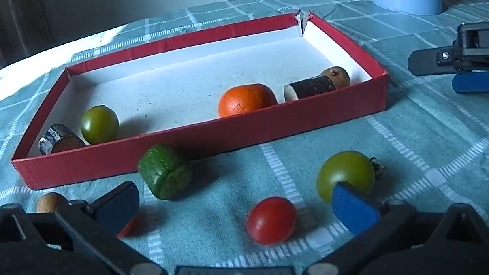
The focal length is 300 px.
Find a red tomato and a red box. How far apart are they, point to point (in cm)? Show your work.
Red tomato: pixel (272, 219), depth ≈ 14.3 cm
Red box: pixel (163, 88), depth ≈ 31.4 cm
Offset across the image ≈ 12.3 cm
Depth offset = 31.4 − 14.3 = 17.1 cm
Distance = √(offset across the image² + depth offset²) = √(12.3² + 17.1²) = 21.1 cm
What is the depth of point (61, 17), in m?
1.10
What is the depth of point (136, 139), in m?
0.19
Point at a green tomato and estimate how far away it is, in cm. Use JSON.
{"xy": [98, 126], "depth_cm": 22.8}
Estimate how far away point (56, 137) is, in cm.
20.3
